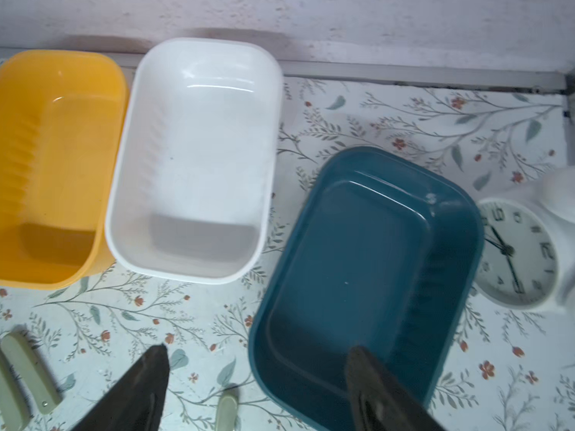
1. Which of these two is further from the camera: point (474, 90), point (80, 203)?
point (474, 90)
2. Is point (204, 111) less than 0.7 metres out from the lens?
yes
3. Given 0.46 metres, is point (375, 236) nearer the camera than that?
yes
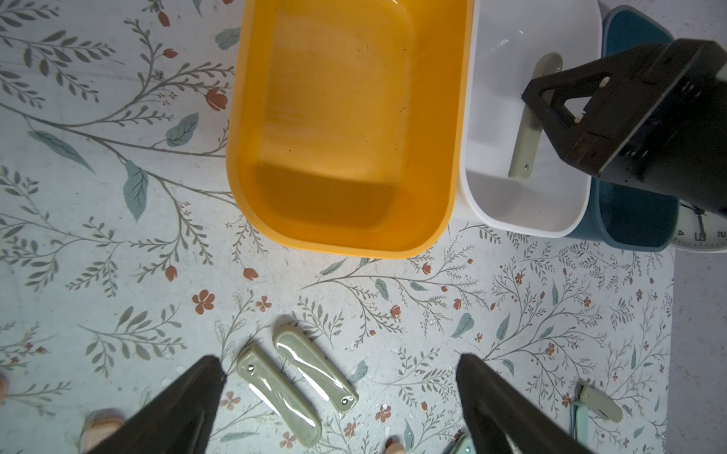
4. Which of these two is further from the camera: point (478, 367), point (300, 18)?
point (300, 18)
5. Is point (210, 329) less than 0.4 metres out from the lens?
yes
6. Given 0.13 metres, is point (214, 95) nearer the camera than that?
no
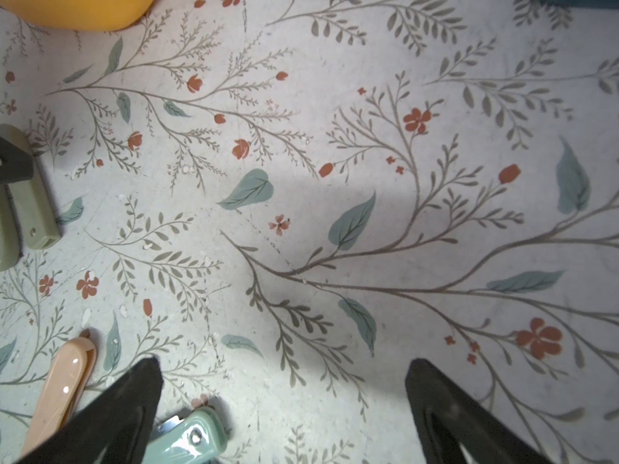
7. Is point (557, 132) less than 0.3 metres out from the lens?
yes
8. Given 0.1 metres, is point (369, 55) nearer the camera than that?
no
